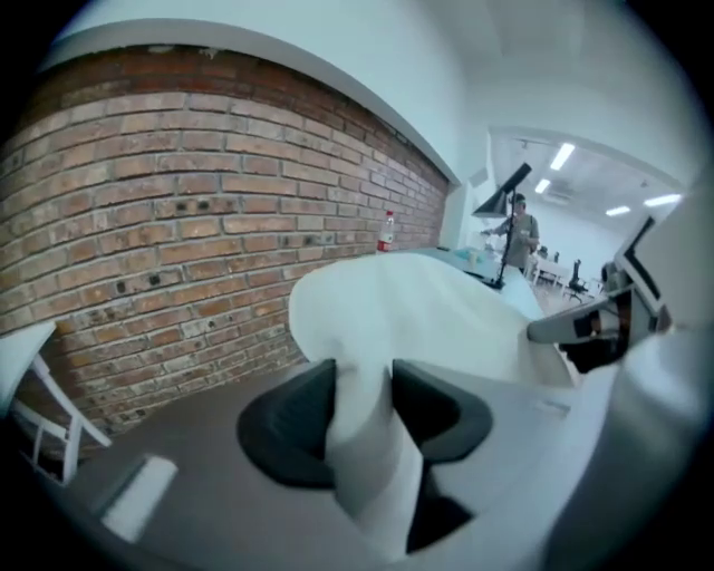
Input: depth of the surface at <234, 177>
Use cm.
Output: Estimated at 35.9 cm.
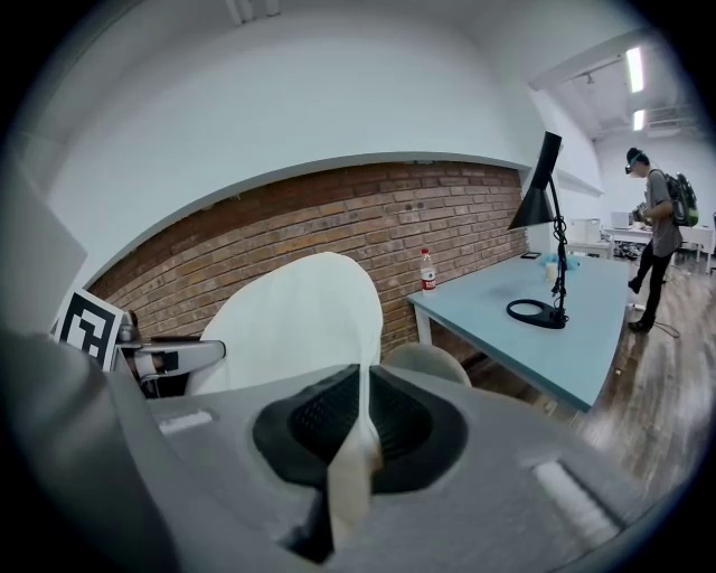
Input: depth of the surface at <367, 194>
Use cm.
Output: Estimated at 73.0 cm.
